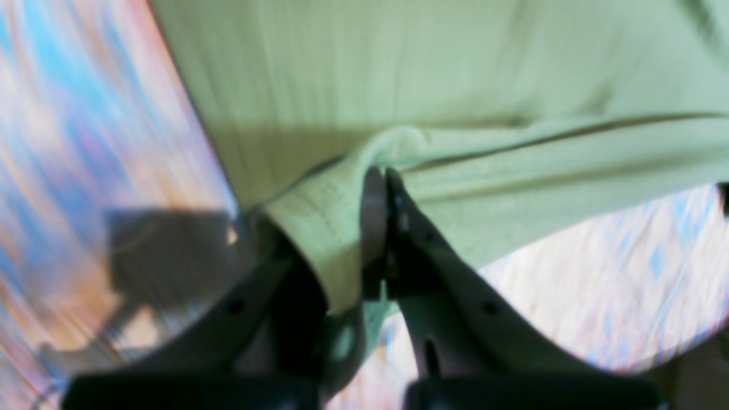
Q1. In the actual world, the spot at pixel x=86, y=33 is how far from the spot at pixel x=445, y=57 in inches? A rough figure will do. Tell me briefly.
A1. I'd say 6 in.

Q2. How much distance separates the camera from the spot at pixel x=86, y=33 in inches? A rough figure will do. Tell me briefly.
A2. It's about 4 in away.

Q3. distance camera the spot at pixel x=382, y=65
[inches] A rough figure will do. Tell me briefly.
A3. Close to 6 in.

